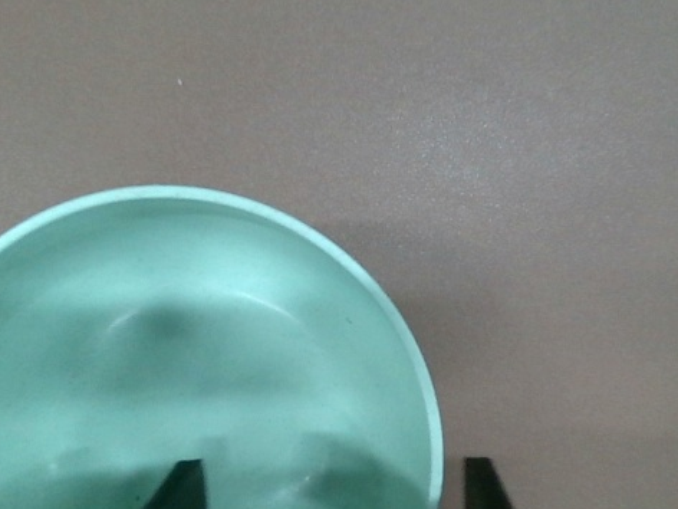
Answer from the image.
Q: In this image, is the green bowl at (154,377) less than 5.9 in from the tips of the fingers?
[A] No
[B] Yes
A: B
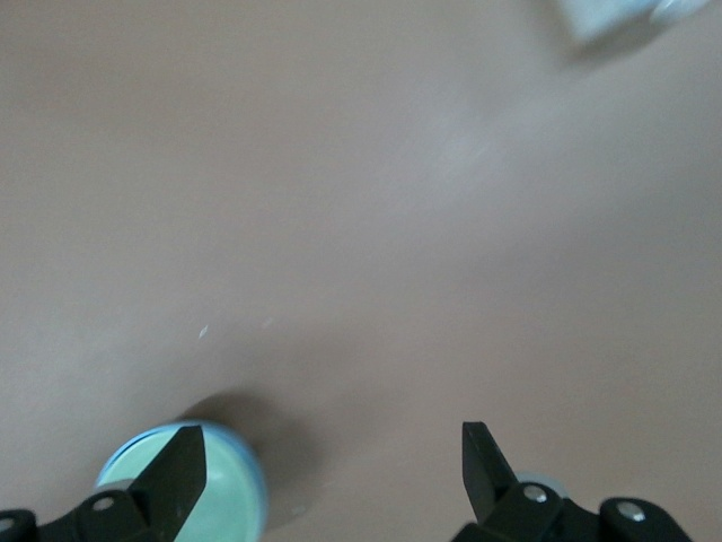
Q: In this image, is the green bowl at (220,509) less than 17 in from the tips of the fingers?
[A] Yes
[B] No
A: A
